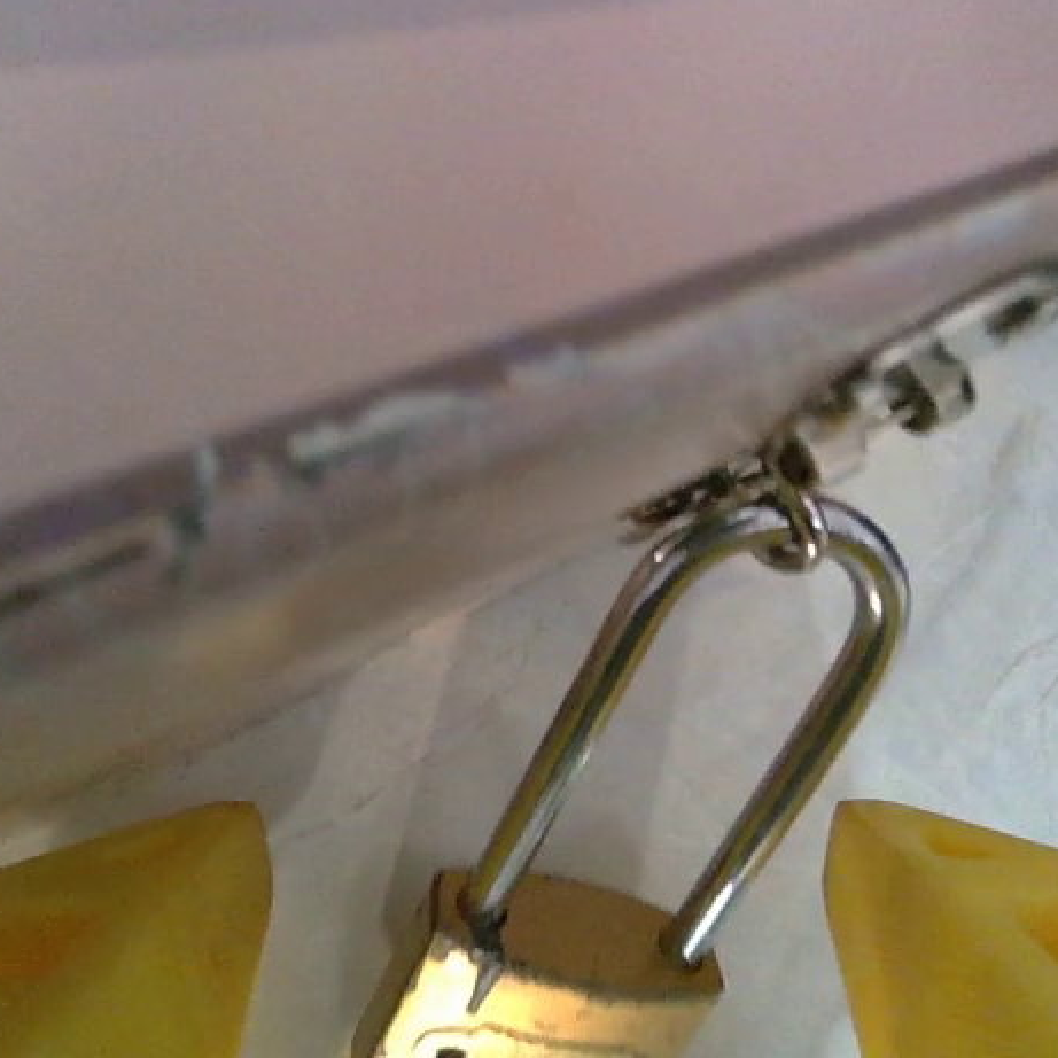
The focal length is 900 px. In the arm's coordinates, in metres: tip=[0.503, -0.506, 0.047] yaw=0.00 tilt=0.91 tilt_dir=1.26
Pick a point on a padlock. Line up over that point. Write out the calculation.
Padlock: at (549, 978)
Where the gripper would land: (547, 851)
Error right in the picture: about -0.004 m
Error up in the picture: about -0.011 m
Picture right, in the arm's axes = (cos(yaw), sin(yaw)) = (cos(0.00), sin(0.00)) = (1.000, 0.000)
Picture up, in the arm's axes = (-sin(yaw), cos(yaw)) = (0.000, 1.000)
Move = error right * picture right + error up * picture up = -0.004 * (1.000, 0.000) + (-0.011) * (0.000, 1.000) = (-0.004, -0.011) m
Target = tip + move = (0.503, -0.506) + (-0.004, -0.011) = (0.499, -0.517) m
Length of the move = sqrt((-0.004)^2 + (-0.011)^2) = 0.012 m
Lined up to begin with (within 0.02 m)? 0.012 < 0.02, so yes
